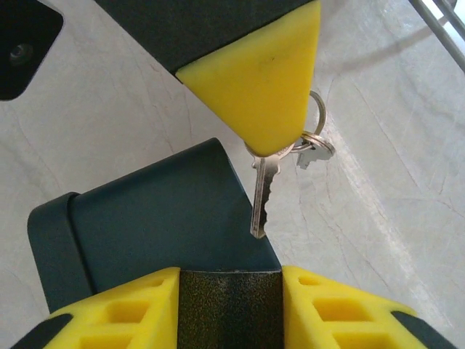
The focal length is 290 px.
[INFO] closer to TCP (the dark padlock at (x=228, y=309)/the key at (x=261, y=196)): The dark padlock
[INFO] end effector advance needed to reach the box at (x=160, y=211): 2cm
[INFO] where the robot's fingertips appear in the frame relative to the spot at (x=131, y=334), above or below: Above
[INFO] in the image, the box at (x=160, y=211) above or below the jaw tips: Above
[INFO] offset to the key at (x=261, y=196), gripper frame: 1cm right, 3cm up and 1cm forward
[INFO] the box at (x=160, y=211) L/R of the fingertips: Left
